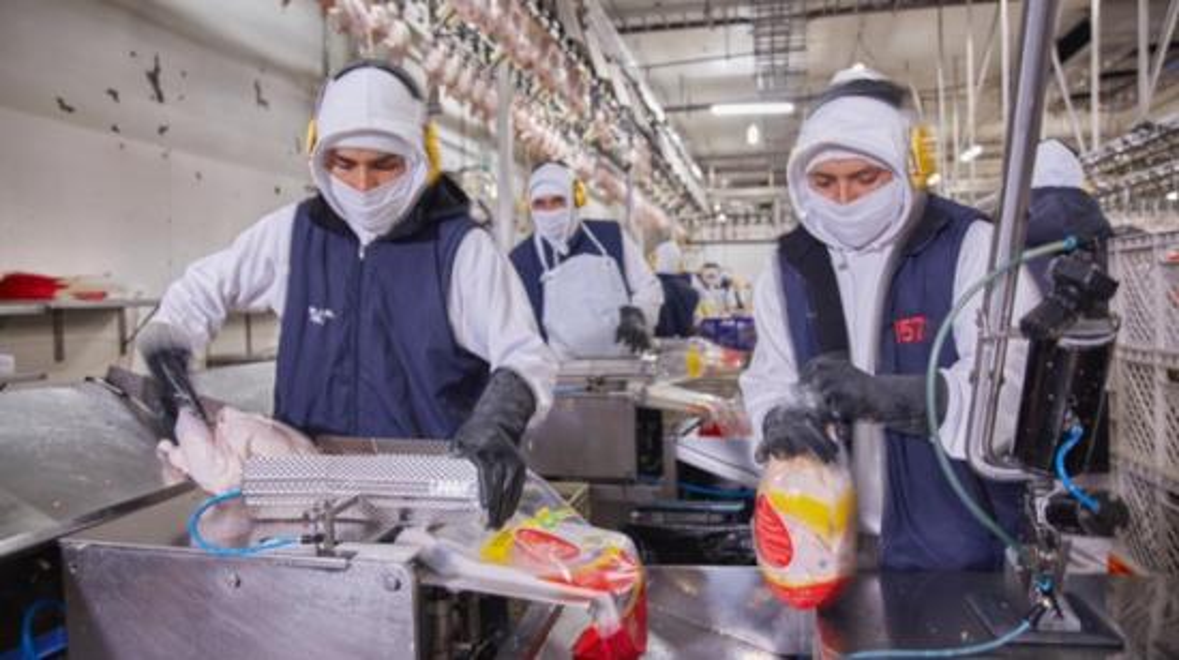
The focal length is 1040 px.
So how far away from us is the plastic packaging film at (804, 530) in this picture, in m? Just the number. 1.534
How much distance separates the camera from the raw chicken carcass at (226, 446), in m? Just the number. 1.724
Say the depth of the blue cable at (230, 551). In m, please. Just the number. 1.308
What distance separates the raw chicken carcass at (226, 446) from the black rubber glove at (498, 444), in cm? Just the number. 46.8
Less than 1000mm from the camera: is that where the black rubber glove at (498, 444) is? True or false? false
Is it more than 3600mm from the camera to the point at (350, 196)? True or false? false
